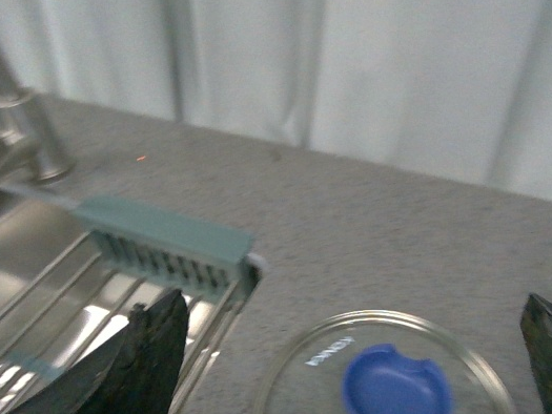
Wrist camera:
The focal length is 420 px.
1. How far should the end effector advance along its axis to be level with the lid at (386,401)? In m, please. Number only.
0.072
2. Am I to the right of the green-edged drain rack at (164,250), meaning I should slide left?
Yes
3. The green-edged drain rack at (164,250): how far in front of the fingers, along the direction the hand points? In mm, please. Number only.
256
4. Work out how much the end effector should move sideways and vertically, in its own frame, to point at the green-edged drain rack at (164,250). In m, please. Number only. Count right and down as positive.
[-0.150, 0.150]
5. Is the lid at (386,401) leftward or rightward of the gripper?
right
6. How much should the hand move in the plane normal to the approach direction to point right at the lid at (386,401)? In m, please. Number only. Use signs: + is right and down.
[0.031, 0.130]
